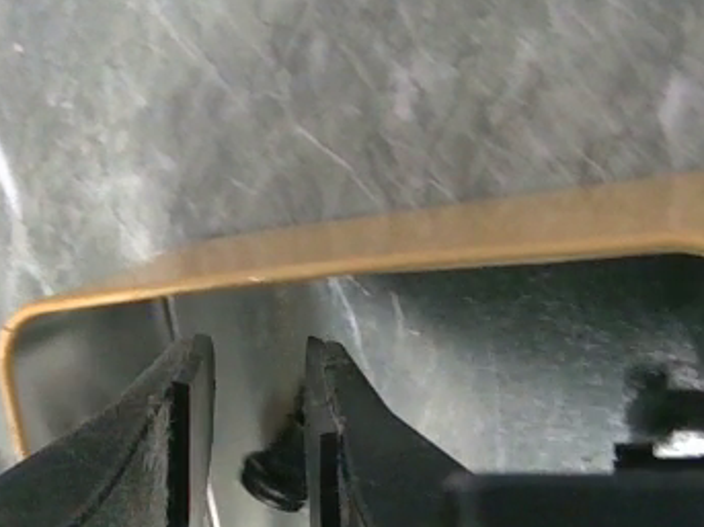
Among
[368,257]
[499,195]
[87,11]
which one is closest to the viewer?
[368,257]

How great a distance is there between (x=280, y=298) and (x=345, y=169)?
0.096 ft

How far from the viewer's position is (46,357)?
0.155m

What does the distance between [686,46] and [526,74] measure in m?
0.025

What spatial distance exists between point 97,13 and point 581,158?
0.102 m

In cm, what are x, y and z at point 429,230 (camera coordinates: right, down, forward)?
(1.2, -0.5, 14.4)

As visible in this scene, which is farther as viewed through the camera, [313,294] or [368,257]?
[313,294]

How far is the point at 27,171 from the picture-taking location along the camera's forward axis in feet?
0.649

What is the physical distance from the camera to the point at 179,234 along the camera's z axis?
18.4cm

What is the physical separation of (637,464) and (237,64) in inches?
4.03

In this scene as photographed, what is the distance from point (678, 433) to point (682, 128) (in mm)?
51

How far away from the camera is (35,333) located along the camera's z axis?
0.152 metres

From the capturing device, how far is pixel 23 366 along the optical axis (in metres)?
0.152

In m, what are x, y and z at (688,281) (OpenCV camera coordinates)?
(0.053, 0.003, 0.145)

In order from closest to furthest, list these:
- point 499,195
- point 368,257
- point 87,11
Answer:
point 368,257
point 499,195
point 87,11

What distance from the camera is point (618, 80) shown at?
144 millimetres

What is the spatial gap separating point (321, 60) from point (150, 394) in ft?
0.245

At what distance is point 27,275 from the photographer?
0.205 meters

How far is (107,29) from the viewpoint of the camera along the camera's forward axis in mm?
180

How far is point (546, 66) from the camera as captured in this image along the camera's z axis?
0.148 m

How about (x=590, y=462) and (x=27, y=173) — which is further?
(x=27, y=173)

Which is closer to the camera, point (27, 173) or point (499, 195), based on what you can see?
point (499, 195)

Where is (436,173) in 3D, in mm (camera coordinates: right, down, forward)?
(15, -16, 160)
